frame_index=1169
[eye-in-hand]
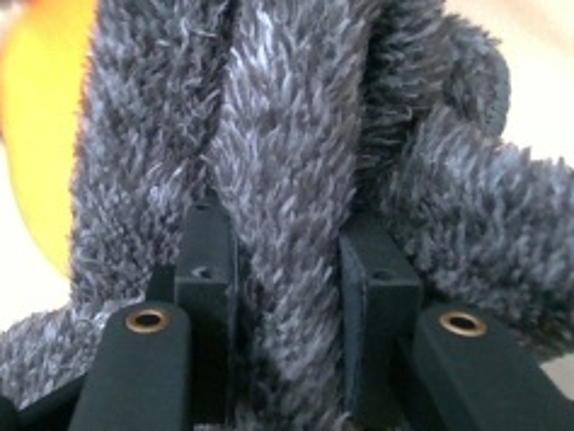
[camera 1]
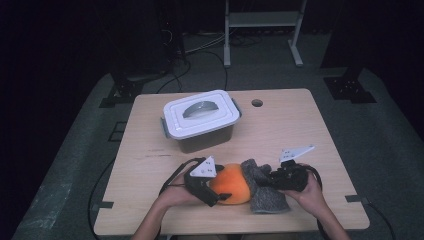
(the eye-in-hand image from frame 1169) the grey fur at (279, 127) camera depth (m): 0.079
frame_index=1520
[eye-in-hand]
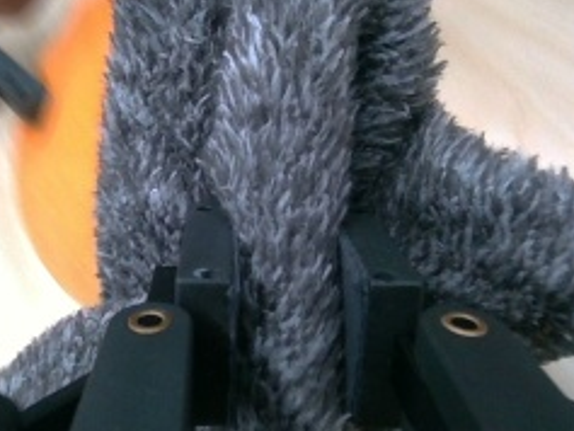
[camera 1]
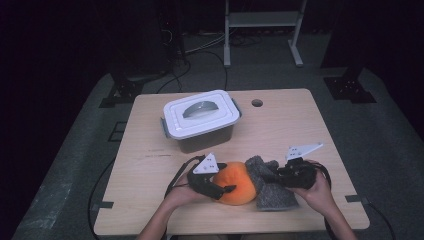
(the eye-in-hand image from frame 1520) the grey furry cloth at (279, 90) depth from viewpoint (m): 0.079
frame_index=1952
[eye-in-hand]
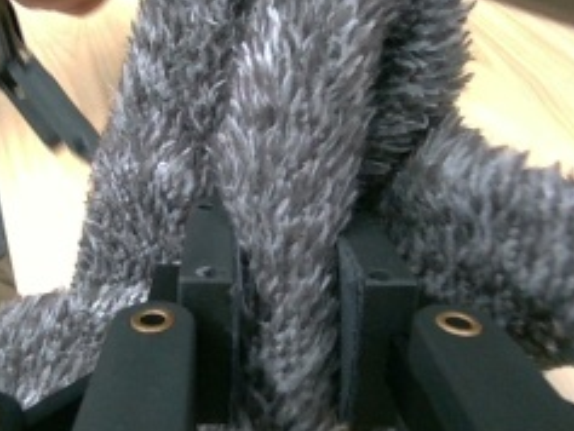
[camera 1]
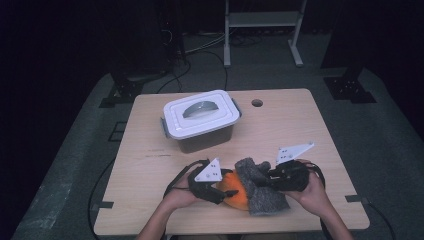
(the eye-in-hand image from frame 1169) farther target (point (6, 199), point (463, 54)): point (6, 199)
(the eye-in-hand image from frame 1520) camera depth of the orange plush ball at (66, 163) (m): 0.142
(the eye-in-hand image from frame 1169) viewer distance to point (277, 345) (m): 0.079
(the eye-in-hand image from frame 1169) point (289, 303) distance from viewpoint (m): 0.079
